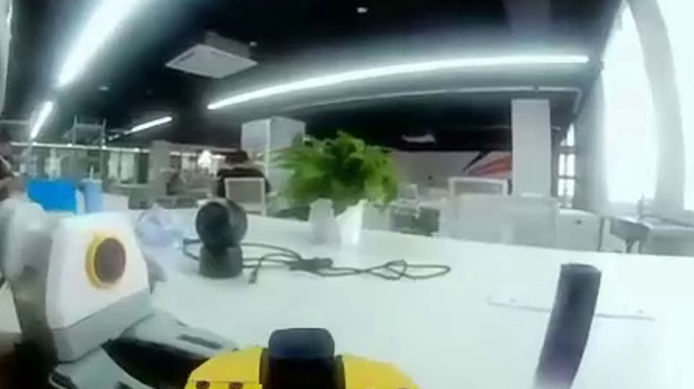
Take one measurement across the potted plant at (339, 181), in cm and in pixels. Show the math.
Actual span ≈ 26.0 cm
Edges: (305, 206), (385, 151)
Span in pixels = √((385 - 305)² + (206 - 151)²) = 97 px
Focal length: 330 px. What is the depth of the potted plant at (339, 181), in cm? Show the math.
Depth = focal length × actual span / span in pixels = 330 × 26.0 / 97 = 88.5 cm
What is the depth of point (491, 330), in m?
0.35
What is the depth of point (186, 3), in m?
2.68
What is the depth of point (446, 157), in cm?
480.5
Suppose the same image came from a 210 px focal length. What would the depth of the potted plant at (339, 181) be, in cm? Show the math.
Depth = focal length × actual span / span in pixels = 210 × 26.0 / 97 = 56.3 cm
